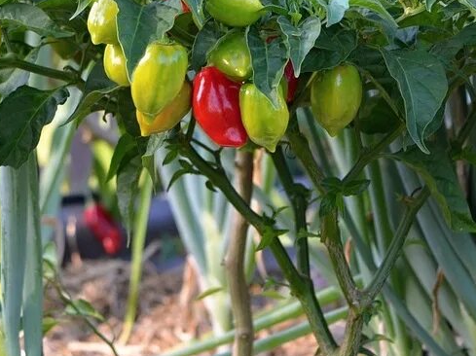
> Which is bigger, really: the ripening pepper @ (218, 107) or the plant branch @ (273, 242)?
the plant branch
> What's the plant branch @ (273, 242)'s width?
about 0.8 cm
